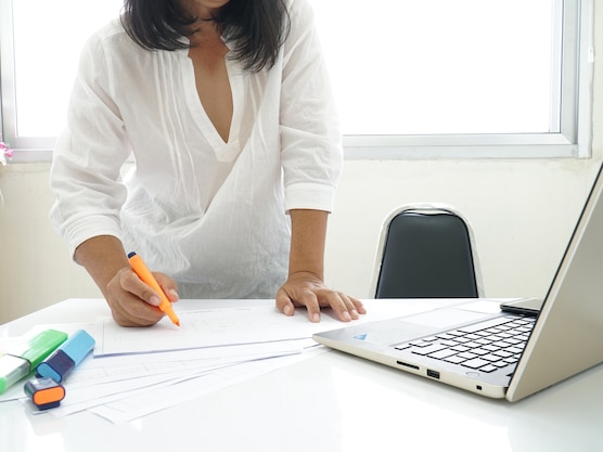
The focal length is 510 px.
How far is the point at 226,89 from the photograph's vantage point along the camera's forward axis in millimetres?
1010

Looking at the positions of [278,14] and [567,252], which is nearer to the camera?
[567,252]

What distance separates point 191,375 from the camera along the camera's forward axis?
0.50m

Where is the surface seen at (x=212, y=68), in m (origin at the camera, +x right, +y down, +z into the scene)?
(-0.18, -0.31, 1.01)

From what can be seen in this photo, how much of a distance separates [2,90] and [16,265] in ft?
2.42

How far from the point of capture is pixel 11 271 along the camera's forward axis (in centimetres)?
209

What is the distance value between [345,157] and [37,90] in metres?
1.36

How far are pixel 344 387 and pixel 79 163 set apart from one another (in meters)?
0.66

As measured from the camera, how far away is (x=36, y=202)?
6.79 feet

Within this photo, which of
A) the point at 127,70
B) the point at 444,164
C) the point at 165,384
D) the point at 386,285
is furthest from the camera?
the point at 444,164

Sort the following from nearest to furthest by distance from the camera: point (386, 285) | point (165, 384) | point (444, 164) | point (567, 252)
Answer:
point (567, 252) < point (165, 384) < point (386, 285) < point (444, 164)

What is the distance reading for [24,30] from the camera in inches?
86.3

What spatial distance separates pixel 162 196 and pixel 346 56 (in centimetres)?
127

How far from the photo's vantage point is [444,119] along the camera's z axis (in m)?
2.06

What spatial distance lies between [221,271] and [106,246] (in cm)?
27

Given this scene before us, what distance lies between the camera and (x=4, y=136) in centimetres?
218

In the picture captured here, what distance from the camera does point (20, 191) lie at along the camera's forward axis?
2.07m

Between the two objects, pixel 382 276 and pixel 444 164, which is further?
pixel 444 164

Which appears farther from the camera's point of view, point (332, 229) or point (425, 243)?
point (332, 229)

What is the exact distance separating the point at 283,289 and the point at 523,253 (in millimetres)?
1344

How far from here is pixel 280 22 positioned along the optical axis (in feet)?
3.28

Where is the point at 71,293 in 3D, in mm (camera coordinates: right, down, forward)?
(-921, 269, 2069)

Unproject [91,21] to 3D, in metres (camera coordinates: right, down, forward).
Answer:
(-0.88, -0.86, 2.16)
